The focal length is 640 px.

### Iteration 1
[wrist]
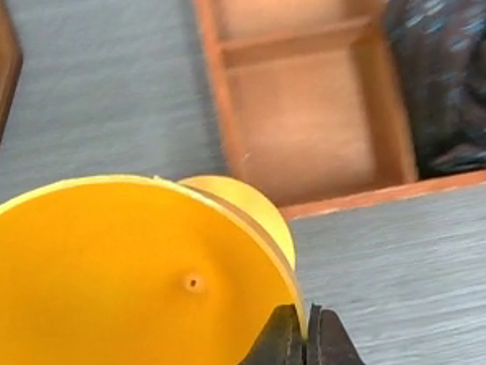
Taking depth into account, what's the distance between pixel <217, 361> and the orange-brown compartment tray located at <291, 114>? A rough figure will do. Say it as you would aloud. twenty-one centimetres
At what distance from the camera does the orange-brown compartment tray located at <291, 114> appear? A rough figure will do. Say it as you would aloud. thirty-six centimetres
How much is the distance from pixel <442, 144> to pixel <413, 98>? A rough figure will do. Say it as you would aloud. three centimetres
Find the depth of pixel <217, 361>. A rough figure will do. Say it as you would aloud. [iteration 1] seventeen centimetres
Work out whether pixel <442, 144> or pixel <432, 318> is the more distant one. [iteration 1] pixel <432, 318>

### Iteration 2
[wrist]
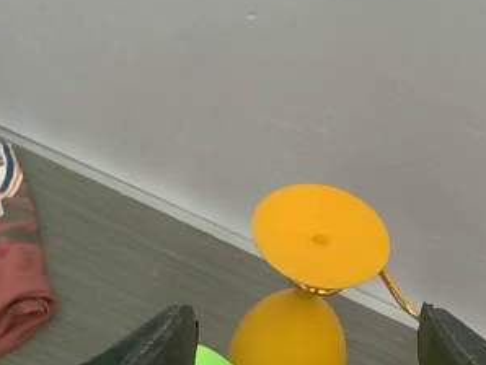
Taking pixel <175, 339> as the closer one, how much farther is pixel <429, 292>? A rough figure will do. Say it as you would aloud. forty-eight centimetres
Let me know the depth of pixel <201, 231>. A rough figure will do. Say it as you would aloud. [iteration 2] sixty-six centimetres

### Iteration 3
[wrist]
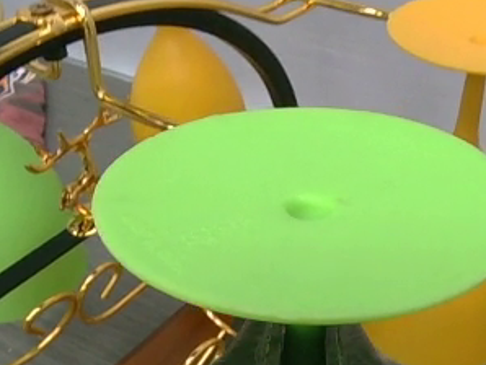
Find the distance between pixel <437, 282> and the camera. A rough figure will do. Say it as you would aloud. nine centimetres
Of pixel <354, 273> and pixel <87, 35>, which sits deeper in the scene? pixel <87, 35>
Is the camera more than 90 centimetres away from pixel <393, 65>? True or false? false

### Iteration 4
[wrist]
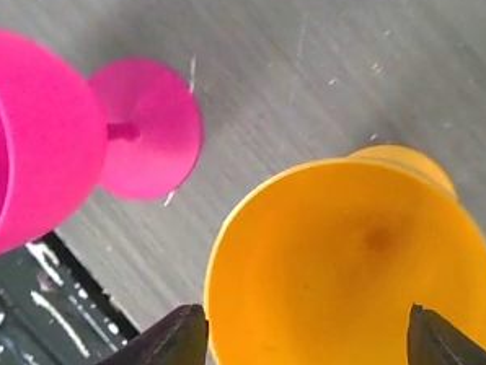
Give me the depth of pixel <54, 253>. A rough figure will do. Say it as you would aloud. thirty-eight centimetres
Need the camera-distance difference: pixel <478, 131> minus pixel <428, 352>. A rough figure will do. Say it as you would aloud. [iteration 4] nineteen centimetres
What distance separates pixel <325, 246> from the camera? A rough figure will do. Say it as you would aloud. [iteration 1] thirty-six centimetres
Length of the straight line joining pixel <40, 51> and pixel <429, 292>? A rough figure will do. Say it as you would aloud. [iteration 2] forty-five centimetres
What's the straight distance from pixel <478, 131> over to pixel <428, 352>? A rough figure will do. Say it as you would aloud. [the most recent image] twenty-two centimetres
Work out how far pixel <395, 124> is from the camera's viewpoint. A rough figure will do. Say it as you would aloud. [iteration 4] thirty-two centimetres
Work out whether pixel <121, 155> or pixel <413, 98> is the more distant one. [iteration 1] pixel <121, 155>
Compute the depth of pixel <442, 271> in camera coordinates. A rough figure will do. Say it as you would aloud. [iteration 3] nine centimetres
